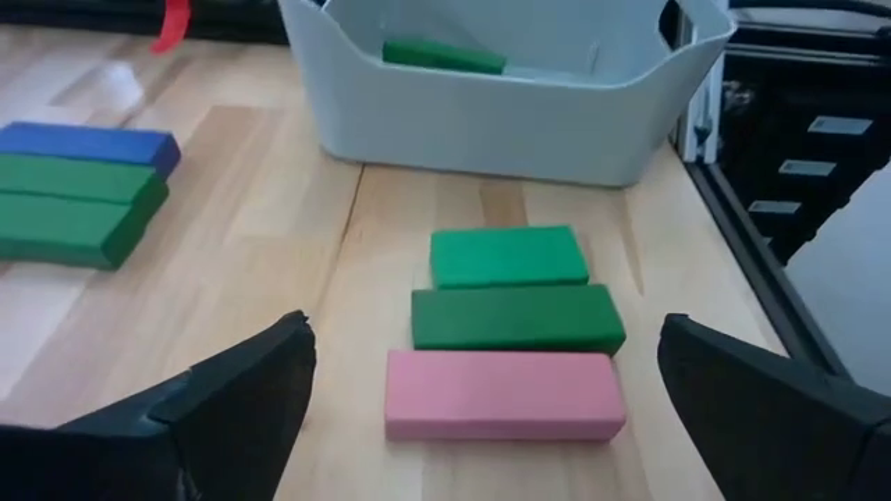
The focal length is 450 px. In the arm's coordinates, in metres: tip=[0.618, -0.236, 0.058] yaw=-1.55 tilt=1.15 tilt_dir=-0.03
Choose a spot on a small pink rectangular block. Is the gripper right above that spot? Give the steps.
Small pink rectangular block: pixel (487, 395)
Where the gripper would land: (469, 410)
Offset right in the picture: about 0.006 m
Offset up in the picture: about 0.005 m
Picture right, in the arm's axes = (cos(yaw), sin(yaw)) = (cos(-1.55), sin(-1.55)) = (0.021, -1.000)
Picture up, in the arm's axes = (-sin(yaw), cos(yaw)) = (1.000, 0.021)
Move = offset right * picture right + offset up * picture up = 0.006 * (0.021, -1.000) + 0.005 * (1.000, 0.021) = (0.005, -0.006) m
New position = tip + move = (0.618, -0.236) + (0.005, -0.006) = (0.623, -0.242) m
Length of the move = sqrt(0.005^2 + (-0.006)^2) = 0.008 m
Lined up (within 0.02 m)? 0.008 < 0.02, so yes
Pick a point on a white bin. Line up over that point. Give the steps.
White bin: pixel (567, 118)
Where the gripper would land: (469, 410)
Offset right in the picture: about 0.045 m
Offset up in the picture: about 0.124 m
Picture right, in the arm's axes = (cos(yaw), sin(yaw)) = (cos(-1.55), sin(-1.55)) = (0.021, -1.000)
Picture up, in the arm's axes = (-sin(yaw), cos(yaw)) = (1.000, 0.021)
Move = offset right * picture right + offset up * picture up = 0.045 * (0.021, -1.000) + 0.124 * (1.000, 0.021) = (0.125, -0.042) m
New position = tip + move = (0.618, -0.236) + (0.125, -0.042) = (0.743, -0.278) m
Length of the move = sqrt(0.125^2 + (-0.042)^2) = 0.132 m
Lined up before the move (within 0.02 m)? 0.132 >= 0.02, so no
